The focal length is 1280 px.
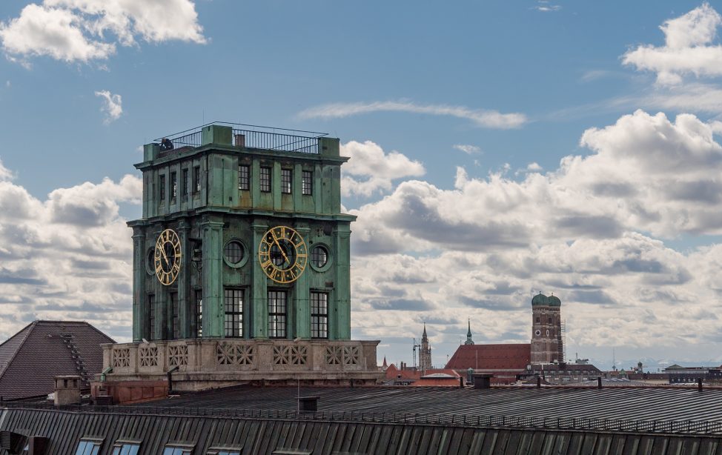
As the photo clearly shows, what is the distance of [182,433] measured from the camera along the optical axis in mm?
54625

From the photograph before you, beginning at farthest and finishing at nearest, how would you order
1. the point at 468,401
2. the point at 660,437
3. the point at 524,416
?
the point at 468,401 → the point at 524,416 → the point at 660,437

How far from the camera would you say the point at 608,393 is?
55.8 m

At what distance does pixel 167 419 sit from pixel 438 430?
1610 cm

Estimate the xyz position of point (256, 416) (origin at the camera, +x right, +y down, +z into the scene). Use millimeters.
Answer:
(-4355, 7864, 53219)

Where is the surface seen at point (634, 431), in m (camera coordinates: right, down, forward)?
(8.43, 6.28, 39.44)

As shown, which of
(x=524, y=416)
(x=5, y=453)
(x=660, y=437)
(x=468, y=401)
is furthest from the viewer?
(x=5, y=453)

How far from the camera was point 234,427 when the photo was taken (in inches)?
2064

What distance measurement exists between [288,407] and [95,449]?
29.9ft

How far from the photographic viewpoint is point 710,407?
47.8m

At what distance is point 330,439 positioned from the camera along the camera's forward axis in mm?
47750

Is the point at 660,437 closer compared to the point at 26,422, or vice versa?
the point at 660,437

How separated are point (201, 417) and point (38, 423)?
1509 cm

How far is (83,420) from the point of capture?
204ft

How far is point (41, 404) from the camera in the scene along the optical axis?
74.3 m

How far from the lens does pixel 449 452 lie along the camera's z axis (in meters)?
43.7

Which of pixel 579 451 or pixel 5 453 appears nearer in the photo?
pixel 579 451

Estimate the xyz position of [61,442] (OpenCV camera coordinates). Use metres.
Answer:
(-14.56, 10.45, 62.41)

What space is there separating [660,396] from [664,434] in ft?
51.7

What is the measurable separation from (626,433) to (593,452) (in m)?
1.16

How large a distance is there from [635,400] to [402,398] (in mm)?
12508

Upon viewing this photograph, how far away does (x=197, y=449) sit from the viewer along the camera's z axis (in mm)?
53219

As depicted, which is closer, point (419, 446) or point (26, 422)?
point (419, 446)
